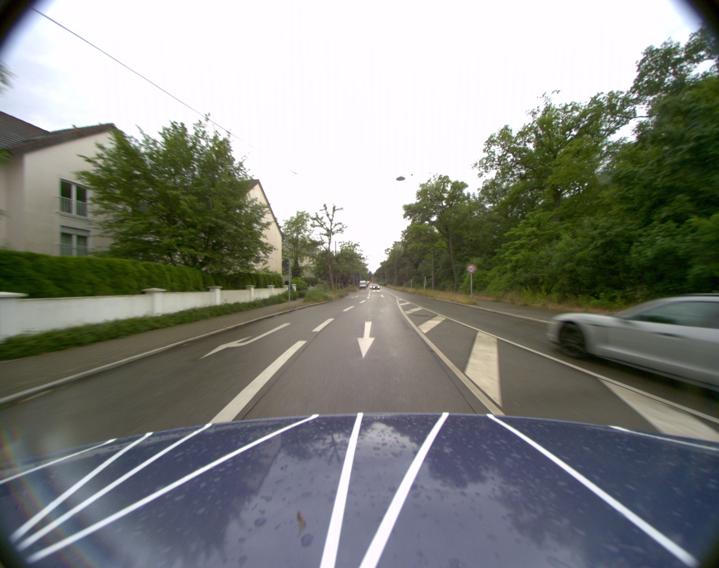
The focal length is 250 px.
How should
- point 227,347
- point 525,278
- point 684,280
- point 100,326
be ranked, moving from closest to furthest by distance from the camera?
point 227,347
point 100,326
point 684,280
point 525,278

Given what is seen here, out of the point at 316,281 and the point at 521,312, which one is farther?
the point at 316,281

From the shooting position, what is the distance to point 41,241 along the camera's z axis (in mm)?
13455

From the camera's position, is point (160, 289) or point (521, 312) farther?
point (521, 312)

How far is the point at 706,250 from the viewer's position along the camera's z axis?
9.50m

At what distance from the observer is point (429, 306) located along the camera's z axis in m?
17.5

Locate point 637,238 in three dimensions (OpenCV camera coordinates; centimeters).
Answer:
(1271, -222, 1159)

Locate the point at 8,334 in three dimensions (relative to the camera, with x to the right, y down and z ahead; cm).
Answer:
(-786, 106, 563)

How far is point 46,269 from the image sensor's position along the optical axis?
6689mm

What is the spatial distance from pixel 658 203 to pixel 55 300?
23038 millimetres

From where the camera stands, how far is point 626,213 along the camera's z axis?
1287 cm

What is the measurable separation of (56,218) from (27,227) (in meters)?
1.28

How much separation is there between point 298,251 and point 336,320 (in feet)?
106

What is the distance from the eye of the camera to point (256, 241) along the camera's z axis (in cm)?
1689

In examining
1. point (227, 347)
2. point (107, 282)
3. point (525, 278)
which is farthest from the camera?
point (525, 278)

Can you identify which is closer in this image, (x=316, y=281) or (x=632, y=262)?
(x=632, y=262)

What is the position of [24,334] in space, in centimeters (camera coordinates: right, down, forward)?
(-796, 112, 597)

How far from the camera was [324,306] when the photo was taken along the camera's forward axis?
62.0 ft

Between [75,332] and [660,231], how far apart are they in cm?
2047

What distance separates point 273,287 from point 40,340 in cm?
1514

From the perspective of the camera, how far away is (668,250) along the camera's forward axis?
9954 millimetres

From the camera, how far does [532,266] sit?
19329 millimetres

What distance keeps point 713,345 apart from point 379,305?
14.9 metres
